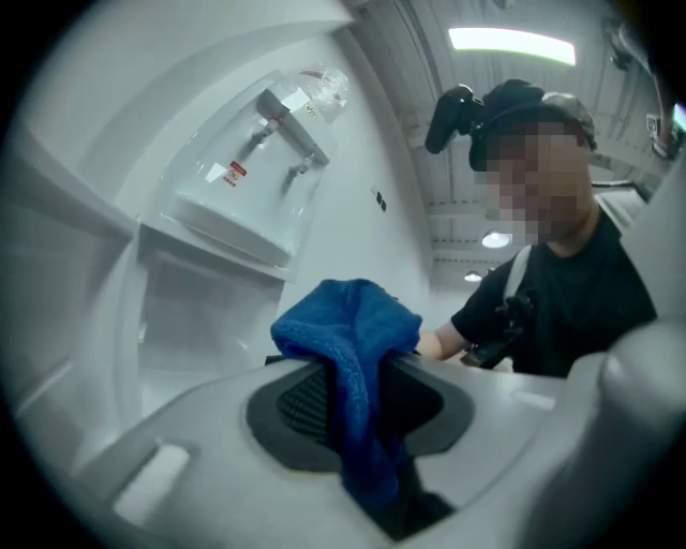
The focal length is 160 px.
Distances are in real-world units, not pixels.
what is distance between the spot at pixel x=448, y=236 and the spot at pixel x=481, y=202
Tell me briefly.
They're about 113 cm apart.
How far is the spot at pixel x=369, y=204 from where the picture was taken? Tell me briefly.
I'd say 120 cm.
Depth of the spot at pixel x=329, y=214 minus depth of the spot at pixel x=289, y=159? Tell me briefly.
Around 54 cm deeper.
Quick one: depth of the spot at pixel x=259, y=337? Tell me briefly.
Roughly 34 cm from the viewpoint.
